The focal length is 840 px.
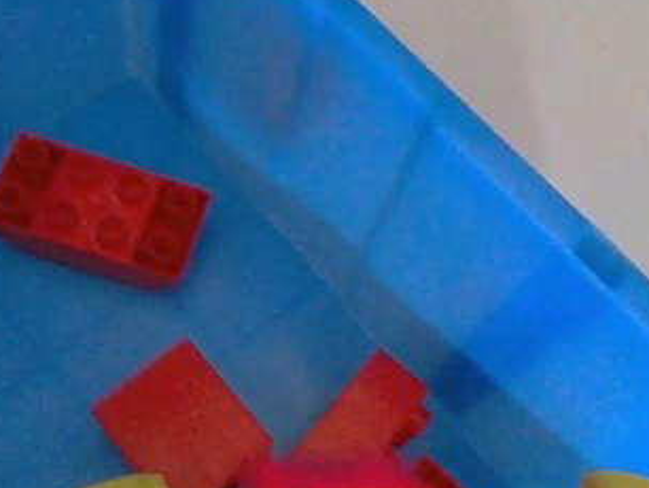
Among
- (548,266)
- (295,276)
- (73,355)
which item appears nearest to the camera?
(548,266)

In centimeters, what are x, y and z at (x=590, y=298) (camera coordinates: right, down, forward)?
(5.8, 1.2, 17.9)

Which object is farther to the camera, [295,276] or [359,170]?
[295,276]

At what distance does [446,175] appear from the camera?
0.193m

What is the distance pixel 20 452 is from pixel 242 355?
70mm

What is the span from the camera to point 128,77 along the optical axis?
11.59 inches

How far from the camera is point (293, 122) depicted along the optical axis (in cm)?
23.4

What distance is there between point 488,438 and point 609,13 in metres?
0.201

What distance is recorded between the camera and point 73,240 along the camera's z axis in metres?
0.253

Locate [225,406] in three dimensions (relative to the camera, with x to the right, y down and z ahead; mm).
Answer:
(-26, 43, 228)

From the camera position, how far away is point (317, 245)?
0.881ft

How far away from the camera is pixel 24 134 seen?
0.260 m

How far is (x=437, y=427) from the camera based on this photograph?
10.54 inches

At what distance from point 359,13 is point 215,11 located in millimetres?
55

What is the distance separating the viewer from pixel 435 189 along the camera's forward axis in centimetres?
20.0

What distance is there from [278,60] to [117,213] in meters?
0.075

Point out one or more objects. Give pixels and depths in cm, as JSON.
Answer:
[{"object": "tray wall", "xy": [614, 336], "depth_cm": 18.1}]

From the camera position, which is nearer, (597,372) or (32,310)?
(597,372)
